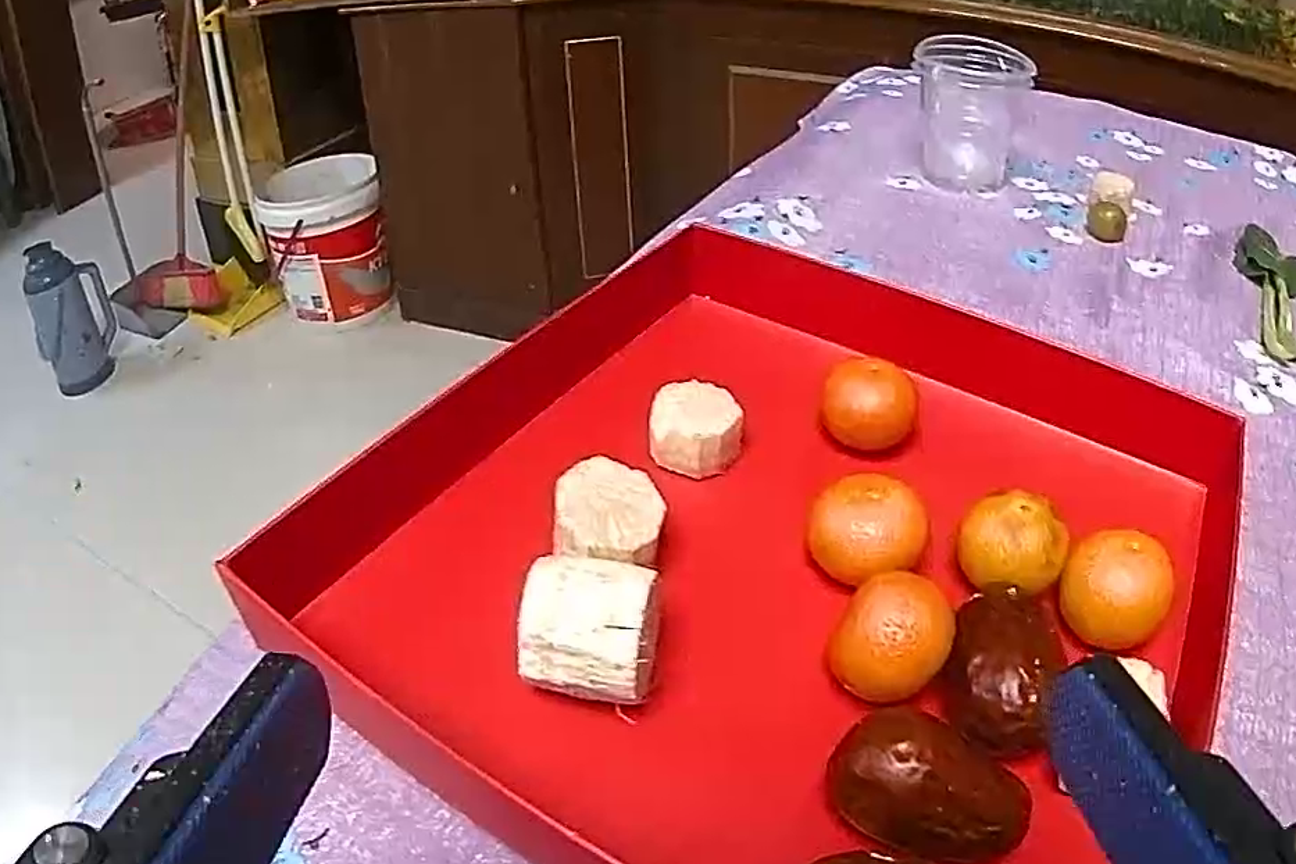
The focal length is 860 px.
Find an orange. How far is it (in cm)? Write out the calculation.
Position in the image: (891, 636)
Opposite edges: (861, 697), (926, 578)
Size in the image = sqrt((926 - 861)^2 + (697 - 578)^2) = 136 px
Physical size ≈ 3.4 cm
Distance from the camera = focal length * physical size / size in the image = 860 * 3.4 / 136 = 21.5 cm
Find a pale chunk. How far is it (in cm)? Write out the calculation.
Position in the image: (582, 611)
Opposite edges: (517, 622), (655, 635)
Size in the image = sqrt((655 - 517)^2 + (635 - 622)^2) = 139 px
Physical size ≈ 3.3 cm
Distance from the camera = focal length * physical size / size in the image = 860 * 3.3 / 139 = 20.4 cm
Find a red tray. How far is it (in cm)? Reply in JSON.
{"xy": [682, 811], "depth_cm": 18.5}
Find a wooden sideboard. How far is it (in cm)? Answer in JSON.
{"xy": [543, 128], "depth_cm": 147.4}
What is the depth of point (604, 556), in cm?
22.3
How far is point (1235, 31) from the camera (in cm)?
106.8
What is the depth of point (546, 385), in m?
0.296
